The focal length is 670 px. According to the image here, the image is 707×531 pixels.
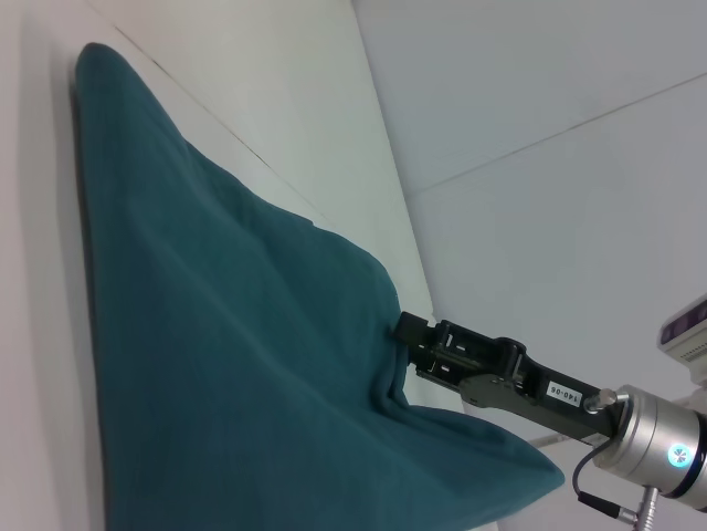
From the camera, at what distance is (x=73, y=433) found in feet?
0.77

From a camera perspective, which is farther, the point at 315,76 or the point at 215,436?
the point at 315,76

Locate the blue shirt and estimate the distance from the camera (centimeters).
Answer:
[221, 332], 27.5 centimeters

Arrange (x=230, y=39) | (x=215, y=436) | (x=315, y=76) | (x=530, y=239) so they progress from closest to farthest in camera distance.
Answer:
(x=215, y=436) → (x=230, y=39) → (x=315, y=76) → (x=530, y=239)

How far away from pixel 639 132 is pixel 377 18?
0.45 m

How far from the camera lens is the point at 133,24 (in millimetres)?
383

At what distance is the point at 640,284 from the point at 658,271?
0.083ft

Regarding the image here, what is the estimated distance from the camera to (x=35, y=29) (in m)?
0.30

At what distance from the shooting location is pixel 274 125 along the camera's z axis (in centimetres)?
55.0

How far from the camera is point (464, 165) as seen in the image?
0.94 m

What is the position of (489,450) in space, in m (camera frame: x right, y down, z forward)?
(0.085, 0.107, 0.399)

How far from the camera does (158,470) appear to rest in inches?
9.67

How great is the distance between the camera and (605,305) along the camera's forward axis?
31.87 inches

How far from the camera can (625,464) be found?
1.395ft

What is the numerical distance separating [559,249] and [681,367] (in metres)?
0.19

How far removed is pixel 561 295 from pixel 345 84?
37.9cm

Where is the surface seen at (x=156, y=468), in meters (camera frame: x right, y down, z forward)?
(-0.069, 0.072, 0.246)

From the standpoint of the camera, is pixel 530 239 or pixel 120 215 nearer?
pixel 120 215
